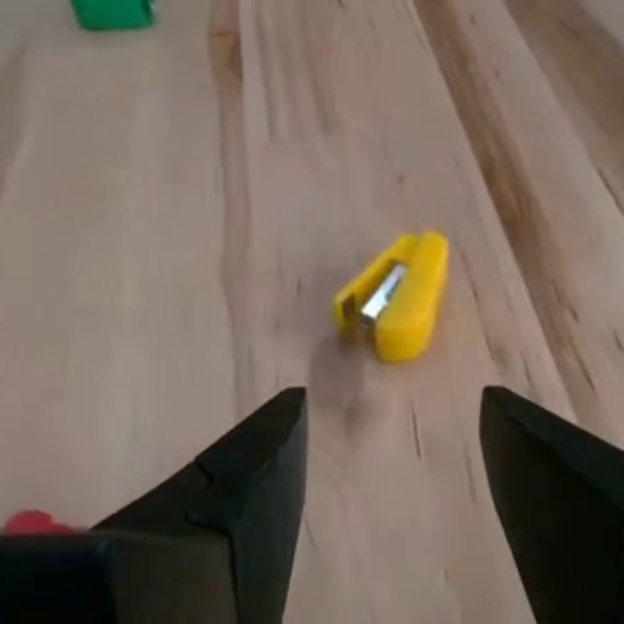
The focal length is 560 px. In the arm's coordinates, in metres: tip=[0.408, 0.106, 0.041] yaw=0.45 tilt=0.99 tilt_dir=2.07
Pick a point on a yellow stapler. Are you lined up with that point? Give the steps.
Yellow stapler: at (394, 295)
Going straight down, the gripper lands at: (405, 492)
Gap right in the image ~ 0.000 m
Gap up in the image ~ 0.051 m
Image right, in the arm's axes = (cos(yaw), sin(yaw)) = (cos(0.45), sin(0.45)) = (0.900, 0.435)
Image up, in the arm's axes = (-sin(yaw), cos(yaw)) = (-0.435, 0.900)
Move = gap right * image right + gap up * image up = 0.000 * (0.900, 0.435) + 0.051 * (-0.435, 0.900) = (-0.022, 0.046) m
New position = tip + move = (0.408, 0.106) + (-0.022, 0.046) = (0.386, 0.152) m
Length of the move = sqrt((-0.022)**2 + 0.046**2) = 0.051 m
Lined up (within 0.02 m)? 0.051 >= 0.02, so no
